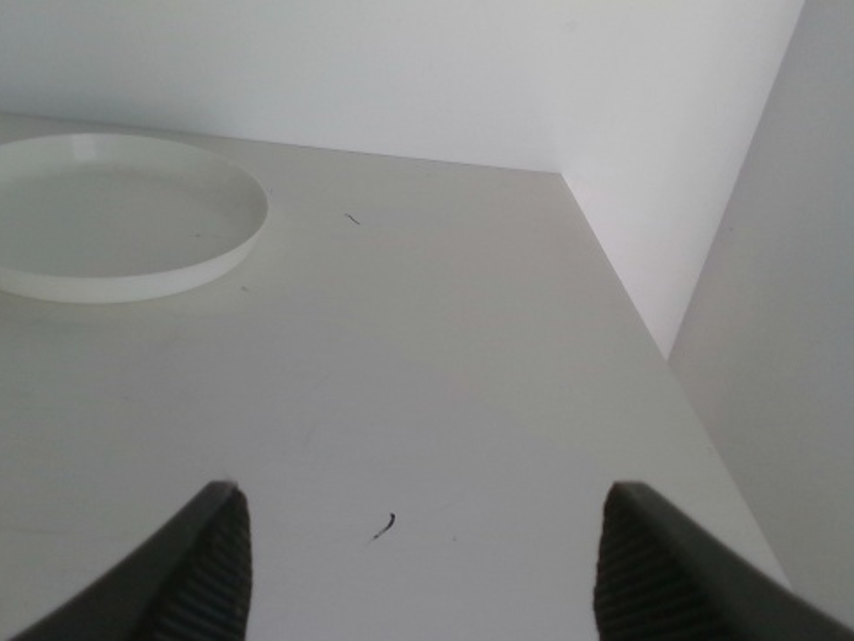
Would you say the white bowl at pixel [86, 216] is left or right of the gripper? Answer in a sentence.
Measured against the claw, the white bowl at pixel [86, 216] lies left.
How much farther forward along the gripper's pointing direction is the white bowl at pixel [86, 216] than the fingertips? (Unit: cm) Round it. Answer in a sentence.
To be level with the white bowl at pixel [86, 216], the gripper must still advance 37 cm.
